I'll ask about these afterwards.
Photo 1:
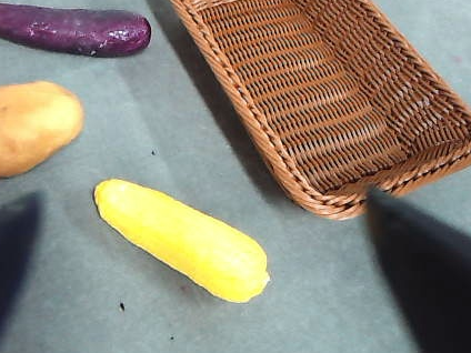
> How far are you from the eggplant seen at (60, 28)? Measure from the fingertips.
Distance is 13.6 inches.
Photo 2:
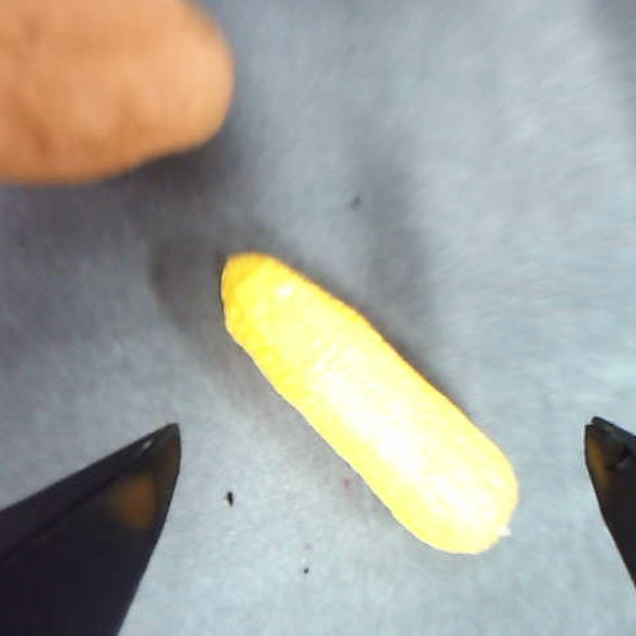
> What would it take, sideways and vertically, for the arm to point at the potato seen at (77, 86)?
Jog 3.3 inches to the left and 2.9 inches up.
